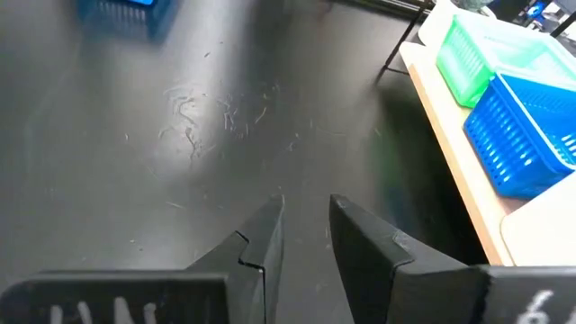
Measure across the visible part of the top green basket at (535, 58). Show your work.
Real size ≈ 14.7 cm
Opposite edges: (438, 68), (552, 38)
Size in pixels = √((552 - 438)² + (68 - 38)²) = 118 px
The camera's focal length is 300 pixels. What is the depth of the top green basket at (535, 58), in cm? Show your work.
Depth = focal length · real size / size in pixels = 300 · 14.7 / 118 = 37.4 cm
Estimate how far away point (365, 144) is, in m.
0.332
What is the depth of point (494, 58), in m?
0.297
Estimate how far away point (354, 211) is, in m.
0.091
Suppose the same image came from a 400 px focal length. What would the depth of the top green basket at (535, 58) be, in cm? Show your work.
Depth = focal length · real size / size in pixels = 400 · 14.7 / 118 = 49.8 cm
